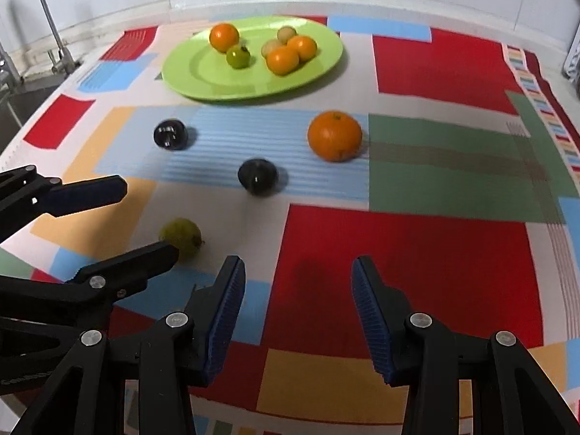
Operator: I want to know how far the large orange at pixel <335, 136> is from the camera. In centimeters, please.
Robot: Somewhere near 21.3 cm.
Operator: what's the real distance the large orange at pixel <335, 136> to the green fruit at pixel <181, 233>
In centimeters, please.
Robot: It comes to 12.4 cm.
Operator: How wide does the hand have to open to take the large orange at pixel <335, 136> (centimeters)?
Robot: Around 4.1 cm across.
Operator: Which is farther out, the lime-green plate at pixel <195, 71> or the green fruit at pixel <181, 233>?
Robot: The lime-green plate, I'd say.
